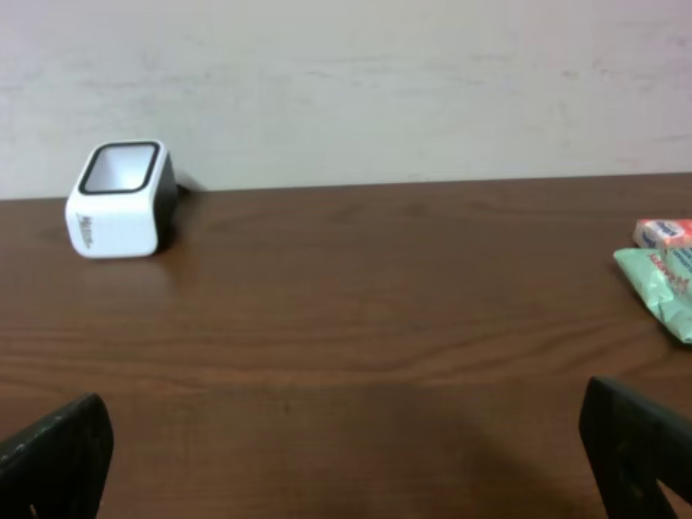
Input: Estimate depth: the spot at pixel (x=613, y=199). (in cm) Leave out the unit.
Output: 55.7
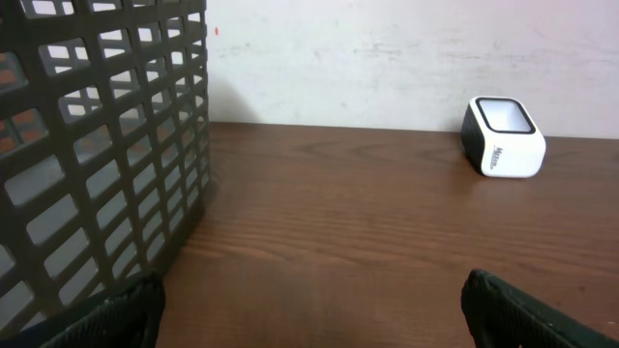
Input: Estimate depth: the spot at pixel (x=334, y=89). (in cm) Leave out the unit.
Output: 57.0
